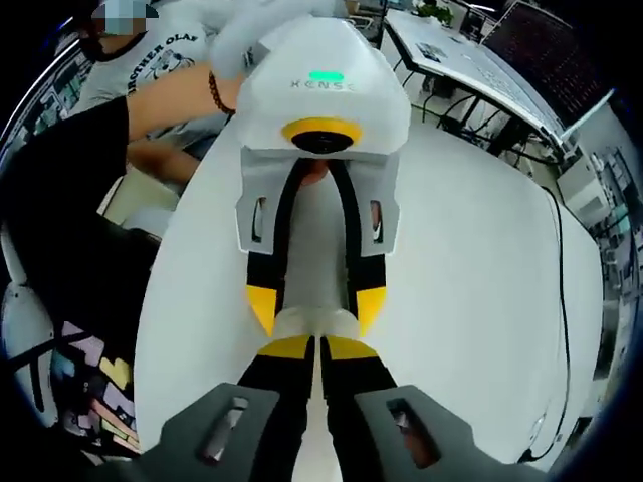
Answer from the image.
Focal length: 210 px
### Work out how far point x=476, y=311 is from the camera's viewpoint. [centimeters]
16.0 cm

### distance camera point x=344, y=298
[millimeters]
164 mm

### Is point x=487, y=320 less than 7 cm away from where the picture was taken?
no

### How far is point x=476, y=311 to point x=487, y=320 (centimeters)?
2.1 cm

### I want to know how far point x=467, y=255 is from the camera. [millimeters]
181 mm

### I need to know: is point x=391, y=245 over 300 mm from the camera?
no

